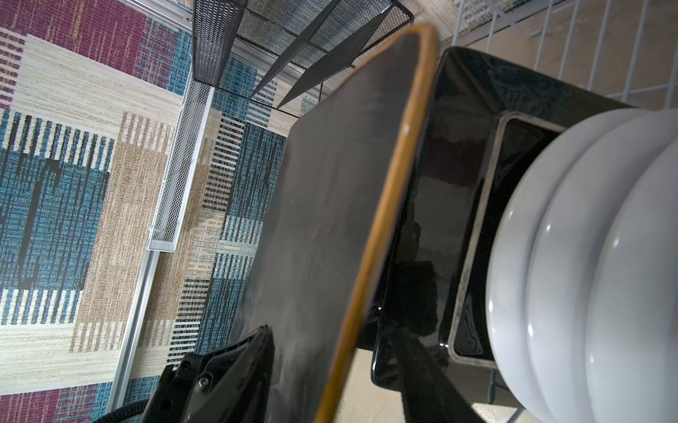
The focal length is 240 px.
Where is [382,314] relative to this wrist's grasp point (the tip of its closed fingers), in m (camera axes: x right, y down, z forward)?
(0.032, 0.014, 0.060)

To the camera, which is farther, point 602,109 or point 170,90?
point 170,90

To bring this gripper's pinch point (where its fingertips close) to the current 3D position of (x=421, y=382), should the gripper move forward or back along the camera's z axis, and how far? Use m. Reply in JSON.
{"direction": "back", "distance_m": 0.026}

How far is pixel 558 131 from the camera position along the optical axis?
14.3 centimetres

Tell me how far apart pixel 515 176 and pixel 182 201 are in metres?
0.627

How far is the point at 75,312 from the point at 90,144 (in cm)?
35.1

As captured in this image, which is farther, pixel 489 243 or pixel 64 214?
pixel 64 214

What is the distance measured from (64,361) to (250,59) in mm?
801

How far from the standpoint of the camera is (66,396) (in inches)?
21.21

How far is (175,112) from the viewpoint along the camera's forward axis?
589 mm

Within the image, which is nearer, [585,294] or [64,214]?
[585,294]

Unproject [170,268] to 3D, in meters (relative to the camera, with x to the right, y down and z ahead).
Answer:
(-0.426, 0.146, 0.617)

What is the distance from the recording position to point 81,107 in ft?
1.644

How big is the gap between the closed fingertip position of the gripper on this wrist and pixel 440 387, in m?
0.042

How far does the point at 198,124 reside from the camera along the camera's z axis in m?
0.578

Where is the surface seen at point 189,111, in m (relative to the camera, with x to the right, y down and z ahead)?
(-0.352, -0.219, 0.573)

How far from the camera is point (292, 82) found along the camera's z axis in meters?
0.710

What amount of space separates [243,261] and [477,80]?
704 mm

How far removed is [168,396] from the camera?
0.179 meters

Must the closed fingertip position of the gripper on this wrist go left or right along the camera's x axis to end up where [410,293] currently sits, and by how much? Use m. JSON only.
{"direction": "right", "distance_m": 0.048}

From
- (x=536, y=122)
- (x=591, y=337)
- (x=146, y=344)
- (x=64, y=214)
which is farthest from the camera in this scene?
(x=146, y=344)

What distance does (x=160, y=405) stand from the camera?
0.174m

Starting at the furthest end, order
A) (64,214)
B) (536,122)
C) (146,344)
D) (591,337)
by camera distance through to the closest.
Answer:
(146,344) > (64,214) > (536,122) > (591,337)

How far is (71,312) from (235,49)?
69.2 cm

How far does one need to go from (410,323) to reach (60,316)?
76.1 cm

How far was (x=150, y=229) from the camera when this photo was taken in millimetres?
550

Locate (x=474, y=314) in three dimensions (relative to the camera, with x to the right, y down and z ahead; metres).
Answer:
(0.084, 0.060, 0.143)
